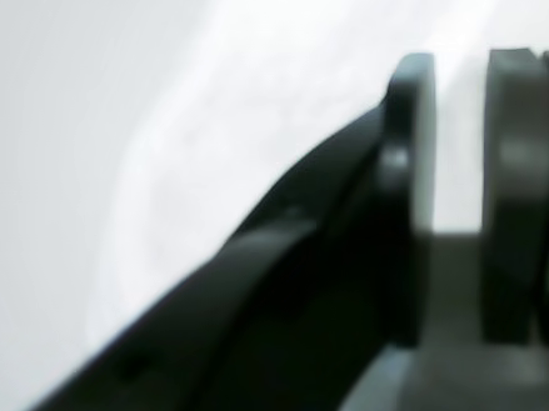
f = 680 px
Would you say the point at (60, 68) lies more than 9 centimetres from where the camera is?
Yes

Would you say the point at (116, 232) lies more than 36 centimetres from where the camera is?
No

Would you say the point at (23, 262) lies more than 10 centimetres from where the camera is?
Yes

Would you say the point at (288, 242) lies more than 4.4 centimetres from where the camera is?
Yes

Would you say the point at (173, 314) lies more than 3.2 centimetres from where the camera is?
Yes

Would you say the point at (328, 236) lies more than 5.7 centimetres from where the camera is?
Yes

